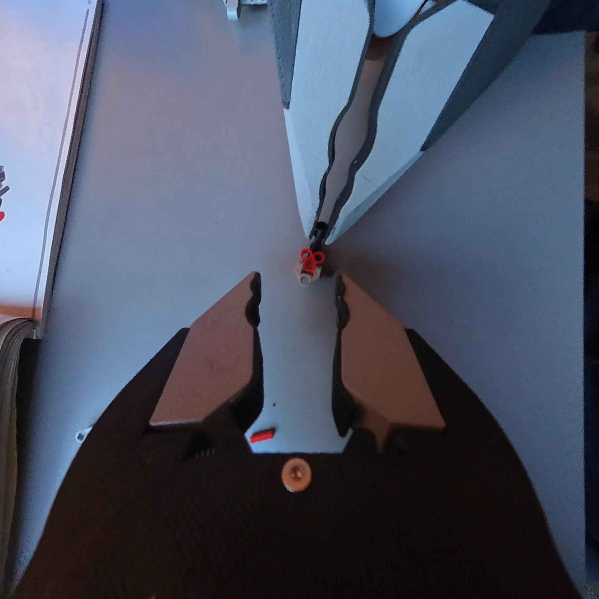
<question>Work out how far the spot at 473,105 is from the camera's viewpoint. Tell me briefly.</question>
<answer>Roughly 17.8 centimetres from the viewpoint.</answer>
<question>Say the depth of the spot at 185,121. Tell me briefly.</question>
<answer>19.1 centimetres from the camera.</answer>
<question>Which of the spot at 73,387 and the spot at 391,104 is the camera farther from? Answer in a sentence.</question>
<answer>It would be the spot at 73,387.</answer>
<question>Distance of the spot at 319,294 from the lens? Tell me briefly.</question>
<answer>Depth: 17.4 centimetres.</answer>
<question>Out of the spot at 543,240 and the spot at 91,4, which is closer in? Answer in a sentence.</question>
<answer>It looks like the spot at 543,240 is nearer.</answer>
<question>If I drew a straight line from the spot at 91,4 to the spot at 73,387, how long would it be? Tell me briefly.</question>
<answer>Roughly 29.6 centimetres in a straight line.</answer>
